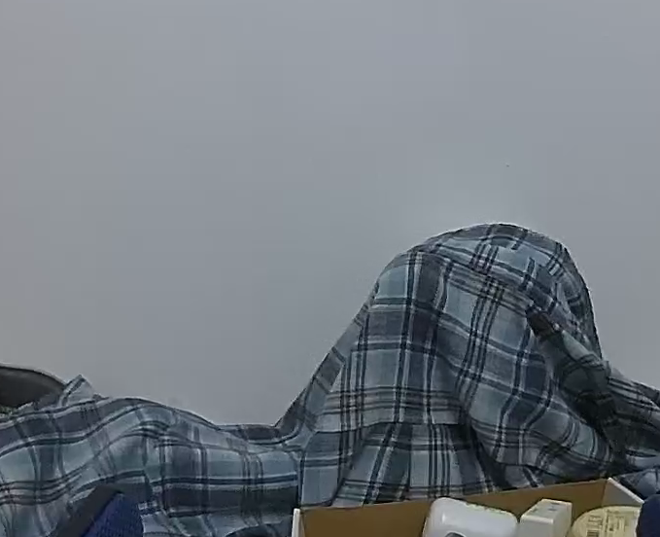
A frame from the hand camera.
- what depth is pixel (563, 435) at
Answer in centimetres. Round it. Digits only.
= 43
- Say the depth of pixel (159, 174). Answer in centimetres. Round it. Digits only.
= 57
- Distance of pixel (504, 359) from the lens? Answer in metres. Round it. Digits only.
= 0.43
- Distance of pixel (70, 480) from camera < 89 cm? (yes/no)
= yes
